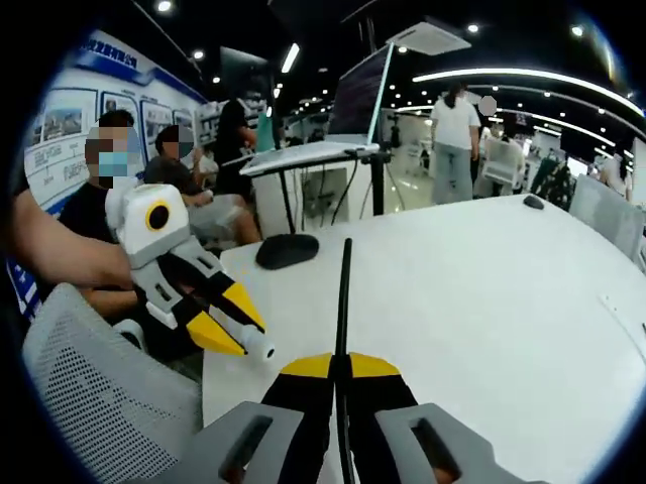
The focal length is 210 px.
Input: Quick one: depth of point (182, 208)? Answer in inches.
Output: 6.7 inches
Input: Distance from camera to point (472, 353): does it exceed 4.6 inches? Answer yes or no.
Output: yes
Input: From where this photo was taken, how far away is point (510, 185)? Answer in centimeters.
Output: 187.9 centimeters
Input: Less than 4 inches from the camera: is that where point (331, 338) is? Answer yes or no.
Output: no
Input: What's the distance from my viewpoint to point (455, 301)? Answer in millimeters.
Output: 221 millimeters
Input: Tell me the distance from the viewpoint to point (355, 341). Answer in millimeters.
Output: 195 millimeters
